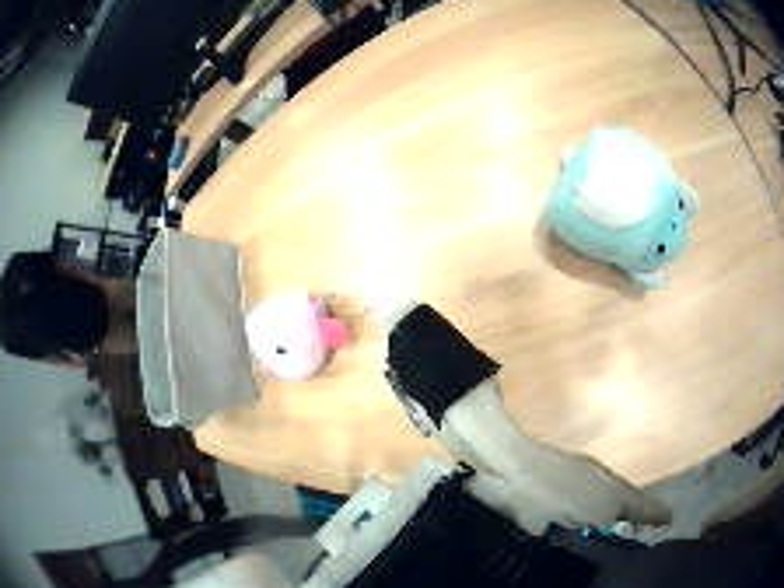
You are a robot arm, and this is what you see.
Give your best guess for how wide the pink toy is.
11.5 cm
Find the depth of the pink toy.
30.3 cm
